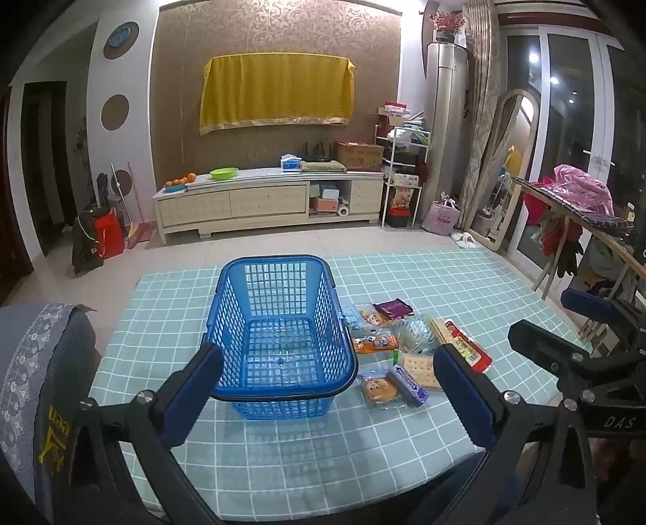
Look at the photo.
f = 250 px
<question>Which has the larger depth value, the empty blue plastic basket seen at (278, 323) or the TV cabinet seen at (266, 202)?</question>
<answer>The TV cabinet</answer>
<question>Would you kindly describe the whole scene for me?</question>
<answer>A robot's or gripper's dark arms reach over a table with a pale green checked cover, which holds a blue plastic basket and a group of packaged items. Behind it is a living room with a long, low cabinet, a yellow cloth hanging on the wall and a white shelf rack. Glass doors and a cluttered folding stand are on the right.</answer>
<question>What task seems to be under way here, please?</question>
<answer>Probably packing snacks into the basket</answer>
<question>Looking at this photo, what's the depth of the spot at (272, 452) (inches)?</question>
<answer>~9 inches</answer>
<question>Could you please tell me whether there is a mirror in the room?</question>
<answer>Yes, there is a tall mirror with a curved frame standing near the glass doors.</answer>
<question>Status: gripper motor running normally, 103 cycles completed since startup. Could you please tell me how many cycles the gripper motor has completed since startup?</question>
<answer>103 cycles</answer>
